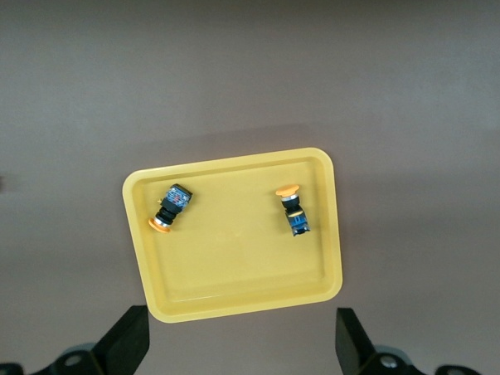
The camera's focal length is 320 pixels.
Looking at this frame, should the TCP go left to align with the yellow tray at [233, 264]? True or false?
true
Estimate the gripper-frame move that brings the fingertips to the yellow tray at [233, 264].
left by 4.5 cm, down by 10.0 cm and forward by 38.8 cm
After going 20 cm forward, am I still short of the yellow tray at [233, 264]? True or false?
true
